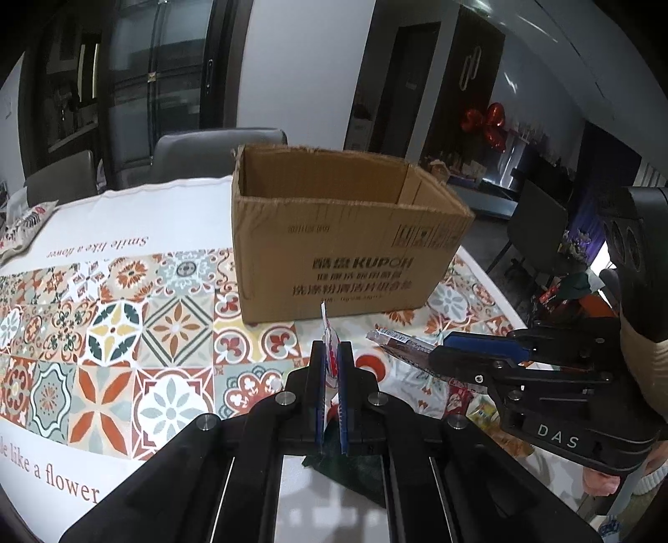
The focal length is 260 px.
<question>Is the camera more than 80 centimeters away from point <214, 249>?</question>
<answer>No</answer>
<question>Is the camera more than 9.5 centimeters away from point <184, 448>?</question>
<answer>No</answer>
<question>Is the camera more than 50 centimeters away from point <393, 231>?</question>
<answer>No</answer>
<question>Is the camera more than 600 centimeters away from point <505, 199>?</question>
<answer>No</answer>
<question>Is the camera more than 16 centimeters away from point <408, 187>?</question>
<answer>Yes</answer>
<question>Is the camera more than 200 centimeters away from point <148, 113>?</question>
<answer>No</answer>
